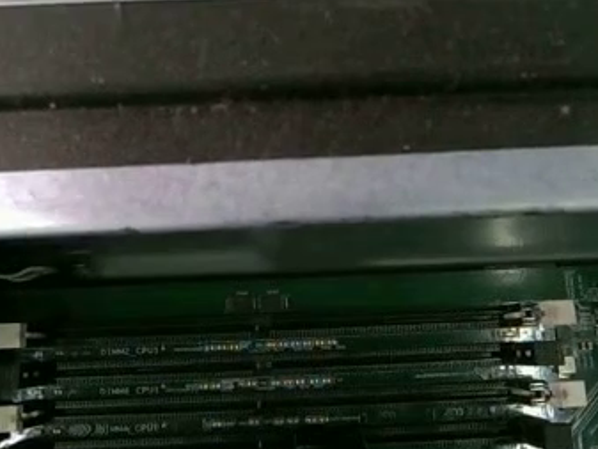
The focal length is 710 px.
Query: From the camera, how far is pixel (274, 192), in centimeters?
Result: 5.4
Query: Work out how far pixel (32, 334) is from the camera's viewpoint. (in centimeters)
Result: 18.5
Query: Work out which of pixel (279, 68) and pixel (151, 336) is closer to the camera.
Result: pixel (279, 68)
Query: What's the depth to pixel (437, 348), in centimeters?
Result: 19.8
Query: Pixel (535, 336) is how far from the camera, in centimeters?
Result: 19.0
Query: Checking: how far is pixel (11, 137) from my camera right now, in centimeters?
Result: 5.3
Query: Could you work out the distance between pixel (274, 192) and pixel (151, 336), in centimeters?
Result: 15.1
